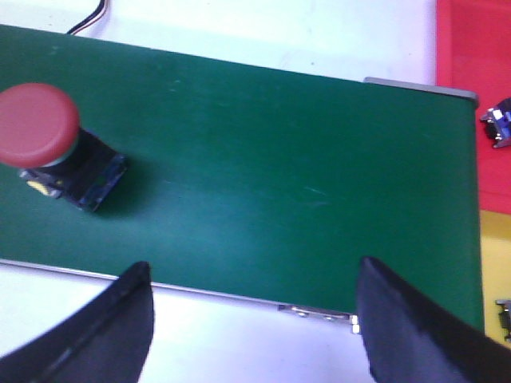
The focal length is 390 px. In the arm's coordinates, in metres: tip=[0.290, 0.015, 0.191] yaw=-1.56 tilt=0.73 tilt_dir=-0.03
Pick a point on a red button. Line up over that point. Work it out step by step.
Red button: pixel (40, 119)
Where the gripper would land: (253, 318)
Error right in the image ≈ -0.089 m
Error up in the image ≈ 0.073 m
Image right, in the arm's axes = (cos(yaw), sin(yaw)) = (cos(-1.56), sin(-1.56)) = (0.011, -1.000)
Image up, in the arm's axes = (-sin(yaw), cos(yaw)) = (1.000, 0.011)
Move = error right · image right + error up · image up = -0.089 · (0.011, -1.000) + 0.073 · (1.000, 0.011) = (0.072, 0.090) m
Target = tip + move = (0.290, 0.015) + (0.072, 0.090) = (0.362, 0.105) m
Length of the move = √(0.072² + 0.090²) = 0.115 m
Lined up to begin with (within 0.02 m)? 0.115 ≥ 0.02, so no
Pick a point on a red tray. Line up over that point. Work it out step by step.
Red tray: pixel (473, 27)
Where the gripper would land: (253, 318)
Error right in the image ≈ 0.207 m
Error up in the image ≈ 0.252 m
Image right, in the arm's axes = (cos(yaw), sin(yaw)) = (cos(-1.56), sin(-1.56)) = (0.011, -1.000)
Image up, in the arm's axes = (-sin(yaw), cos(yaw)) = (1.000, 0.011)
Move = error right · image right + error up · image up = 0.207 · (0.011, -1.000) + 0.252 · (1.000, 0.011) = (0.254, -0.204) m
Target = tip + move = (0.290, 0.015) + (0.254, -0.204) = (0.544, -0.189) m
Length of the move = √(0.254² + (-0.204)²) = 0.326 m
Lined up to begin with (within 0.02 m)? 0.326 ≥ 0.02, so no
